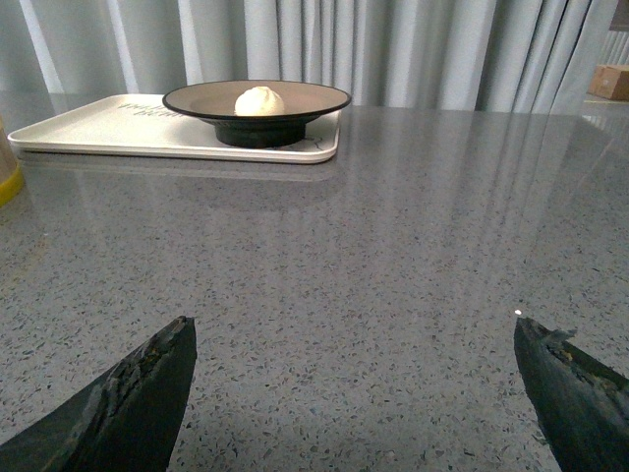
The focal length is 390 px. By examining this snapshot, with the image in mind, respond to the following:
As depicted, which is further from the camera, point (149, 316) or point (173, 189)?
point (173, 189)

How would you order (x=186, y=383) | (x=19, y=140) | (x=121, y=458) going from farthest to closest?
(x=19, y=140) > (x=186, y=383) > (x=121, y=458)

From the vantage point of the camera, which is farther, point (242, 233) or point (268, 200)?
point (268, 200)

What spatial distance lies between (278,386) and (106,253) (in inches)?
6.40

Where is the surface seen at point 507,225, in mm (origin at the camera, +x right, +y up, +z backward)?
(153, 12, -309)

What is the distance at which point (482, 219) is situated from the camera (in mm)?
317

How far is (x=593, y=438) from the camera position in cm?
7.5

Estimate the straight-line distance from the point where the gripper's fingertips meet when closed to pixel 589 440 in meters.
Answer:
0.054

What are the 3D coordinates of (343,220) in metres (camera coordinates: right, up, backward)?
(0.022, 0.016, -0.309)

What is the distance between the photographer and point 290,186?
367mm

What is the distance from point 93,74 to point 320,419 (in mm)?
814

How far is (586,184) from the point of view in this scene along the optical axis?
0.390 meters

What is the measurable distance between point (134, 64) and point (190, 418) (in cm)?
69.0

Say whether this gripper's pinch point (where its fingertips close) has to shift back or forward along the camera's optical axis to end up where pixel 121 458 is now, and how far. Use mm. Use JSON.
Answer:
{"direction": "back", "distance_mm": 31}

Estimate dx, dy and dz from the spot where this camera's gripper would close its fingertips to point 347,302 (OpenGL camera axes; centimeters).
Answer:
(1.0, -1.2, -12.1)

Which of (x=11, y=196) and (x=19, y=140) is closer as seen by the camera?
(x=11, y=196)

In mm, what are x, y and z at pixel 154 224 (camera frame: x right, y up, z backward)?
(-122, 12, -296)

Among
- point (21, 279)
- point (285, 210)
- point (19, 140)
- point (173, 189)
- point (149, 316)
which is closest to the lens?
point (149, 316)

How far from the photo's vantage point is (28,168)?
0.393 m

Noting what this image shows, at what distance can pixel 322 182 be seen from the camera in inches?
14.82

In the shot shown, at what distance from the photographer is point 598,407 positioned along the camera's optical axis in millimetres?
73

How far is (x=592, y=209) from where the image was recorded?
1.110 feet

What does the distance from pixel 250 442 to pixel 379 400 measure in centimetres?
5.6

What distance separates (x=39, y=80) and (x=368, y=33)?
0.621 meters

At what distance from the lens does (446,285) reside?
238mm

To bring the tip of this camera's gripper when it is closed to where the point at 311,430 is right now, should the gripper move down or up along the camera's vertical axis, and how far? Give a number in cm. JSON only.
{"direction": "down", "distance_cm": 5.2}

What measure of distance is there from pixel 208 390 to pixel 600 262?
0.872ft
